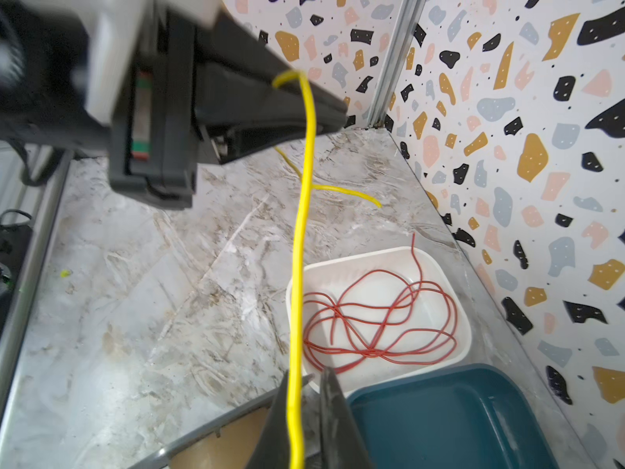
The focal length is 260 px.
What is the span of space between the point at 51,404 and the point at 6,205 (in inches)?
13.73

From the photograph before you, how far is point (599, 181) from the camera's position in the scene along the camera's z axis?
1.057ft

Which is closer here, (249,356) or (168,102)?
(168,102)

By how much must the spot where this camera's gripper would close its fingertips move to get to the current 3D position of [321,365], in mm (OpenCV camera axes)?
(15, 122, 276)

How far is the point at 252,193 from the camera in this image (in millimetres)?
528

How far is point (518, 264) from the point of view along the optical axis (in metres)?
0.435

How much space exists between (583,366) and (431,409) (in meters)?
0.222

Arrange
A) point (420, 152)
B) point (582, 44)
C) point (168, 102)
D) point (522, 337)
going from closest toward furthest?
1. point (168, 102)
2. point (582, 44)
3. point (522, 337)
4. point (420, 152)

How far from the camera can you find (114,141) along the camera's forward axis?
3.78 inches

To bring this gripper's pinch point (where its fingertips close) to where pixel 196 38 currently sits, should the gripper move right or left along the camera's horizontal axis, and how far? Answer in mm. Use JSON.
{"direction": "left", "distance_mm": 44}

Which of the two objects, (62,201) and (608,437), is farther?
(62,201)

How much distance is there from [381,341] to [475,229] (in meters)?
0.279

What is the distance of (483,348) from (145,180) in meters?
0.498

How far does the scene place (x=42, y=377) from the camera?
334 mm

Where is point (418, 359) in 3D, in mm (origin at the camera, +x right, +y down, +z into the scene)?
(151, 167, 379)

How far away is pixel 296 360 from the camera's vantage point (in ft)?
0.312

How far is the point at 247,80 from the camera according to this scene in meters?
0.114

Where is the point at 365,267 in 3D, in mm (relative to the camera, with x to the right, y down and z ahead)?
(85, 50, 431)

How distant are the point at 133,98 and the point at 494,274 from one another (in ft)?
1.843

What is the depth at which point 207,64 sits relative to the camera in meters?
0.106

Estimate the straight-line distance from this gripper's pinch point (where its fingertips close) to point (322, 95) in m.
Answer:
0.123

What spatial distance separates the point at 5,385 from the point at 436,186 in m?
0.752

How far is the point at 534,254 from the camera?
1.339 feet

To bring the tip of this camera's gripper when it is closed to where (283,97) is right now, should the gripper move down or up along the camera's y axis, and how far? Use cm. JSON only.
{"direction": "up", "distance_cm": 11.0}

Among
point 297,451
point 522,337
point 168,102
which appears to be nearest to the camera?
point 297,451

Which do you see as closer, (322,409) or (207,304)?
(322,409)

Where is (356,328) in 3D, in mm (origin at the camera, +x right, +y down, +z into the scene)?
(68, 135, 407)
